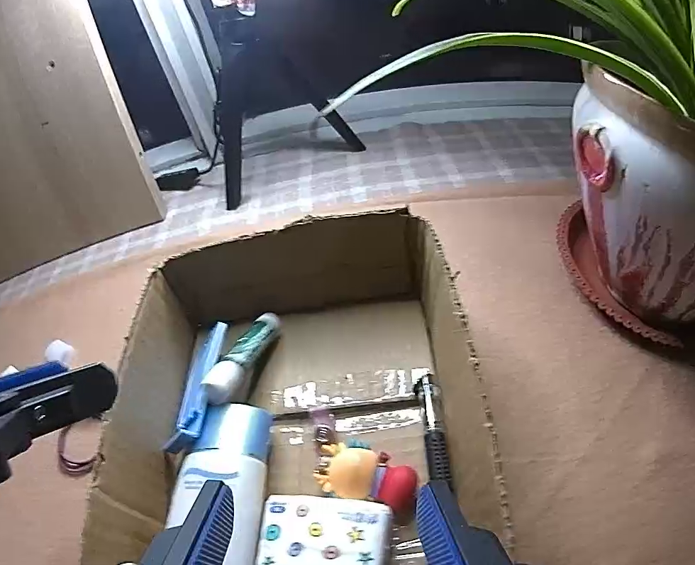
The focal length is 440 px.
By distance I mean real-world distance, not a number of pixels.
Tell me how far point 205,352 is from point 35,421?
0.136 m

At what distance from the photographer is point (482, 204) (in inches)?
13.60

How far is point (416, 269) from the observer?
0.873 feet

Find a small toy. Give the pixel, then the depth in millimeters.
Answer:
(364,475), 186 millimeters

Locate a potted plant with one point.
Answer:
(669, 212)

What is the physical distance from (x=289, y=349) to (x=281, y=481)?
0.276 ft

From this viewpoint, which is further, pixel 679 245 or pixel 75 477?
pixel 75 477

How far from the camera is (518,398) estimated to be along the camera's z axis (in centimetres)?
22.1

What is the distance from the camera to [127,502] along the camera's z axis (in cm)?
17.3

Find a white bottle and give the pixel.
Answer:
(215, 475)

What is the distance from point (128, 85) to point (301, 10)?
0.728ft

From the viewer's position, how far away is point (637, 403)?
204 millimetres

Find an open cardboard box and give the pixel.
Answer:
(137, 326)

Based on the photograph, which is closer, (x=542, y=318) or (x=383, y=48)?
(x=542, y=318)

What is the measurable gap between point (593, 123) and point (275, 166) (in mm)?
332

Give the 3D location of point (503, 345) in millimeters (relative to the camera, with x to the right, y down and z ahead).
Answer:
(93, 34, 247)

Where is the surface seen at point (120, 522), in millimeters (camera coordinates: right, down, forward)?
(-108, 108, 163)

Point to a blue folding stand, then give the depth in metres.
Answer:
(201, 382), 0.223 metres

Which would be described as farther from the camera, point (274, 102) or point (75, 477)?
point (274, 102)

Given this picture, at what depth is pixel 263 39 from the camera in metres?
0.347

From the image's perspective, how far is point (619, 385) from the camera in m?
0.214

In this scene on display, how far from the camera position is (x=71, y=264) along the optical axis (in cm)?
41.7
